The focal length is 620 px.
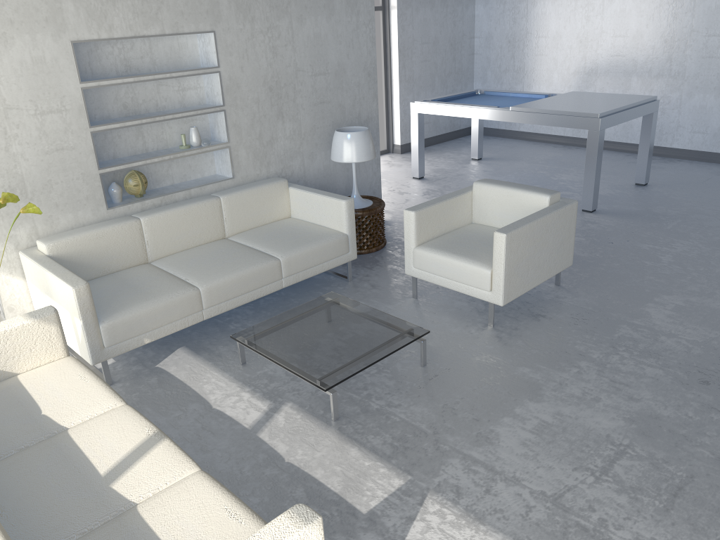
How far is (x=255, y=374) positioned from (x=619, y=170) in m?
5.07

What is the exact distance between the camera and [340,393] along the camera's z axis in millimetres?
3102

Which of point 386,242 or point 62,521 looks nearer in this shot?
point 62,521

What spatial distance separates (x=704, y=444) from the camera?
2.62m

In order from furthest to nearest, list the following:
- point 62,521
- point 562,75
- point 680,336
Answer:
point 562,75
point 680,336
point 62,521

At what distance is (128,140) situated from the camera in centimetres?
407

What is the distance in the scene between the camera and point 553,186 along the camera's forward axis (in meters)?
6.30

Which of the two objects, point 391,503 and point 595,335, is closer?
point 391,503

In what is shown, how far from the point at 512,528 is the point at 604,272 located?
2.50m

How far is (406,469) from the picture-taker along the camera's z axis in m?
2.57

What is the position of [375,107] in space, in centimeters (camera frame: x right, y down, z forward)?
(13, -137, 526)

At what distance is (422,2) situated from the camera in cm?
764

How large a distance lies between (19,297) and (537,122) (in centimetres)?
432

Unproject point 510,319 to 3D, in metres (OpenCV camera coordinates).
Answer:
(0.90, 0.30, 3.73)

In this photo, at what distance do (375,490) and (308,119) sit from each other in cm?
311

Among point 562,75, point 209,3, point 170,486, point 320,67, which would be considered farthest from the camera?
point 562,75

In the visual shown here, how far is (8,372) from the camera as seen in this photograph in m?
2.69

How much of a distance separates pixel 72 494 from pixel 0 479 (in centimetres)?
29

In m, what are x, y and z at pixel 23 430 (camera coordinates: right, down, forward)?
(-1.25, 0.60, 2.31)

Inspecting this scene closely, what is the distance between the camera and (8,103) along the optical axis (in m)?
3.34

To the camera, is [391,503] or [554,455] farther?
[554,455]

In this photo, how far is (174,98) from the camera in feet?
13.8

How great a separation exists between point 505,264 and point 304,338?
1.18 metres
